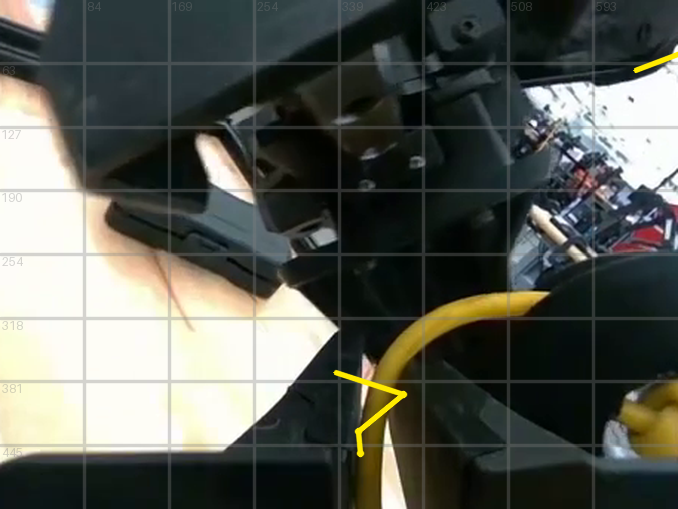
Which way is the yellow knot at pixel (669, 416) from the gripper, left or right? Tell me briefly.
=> Right, that's it.
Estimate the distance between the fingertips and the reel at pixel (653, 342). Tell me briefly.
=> Roughly 5.6 cm.
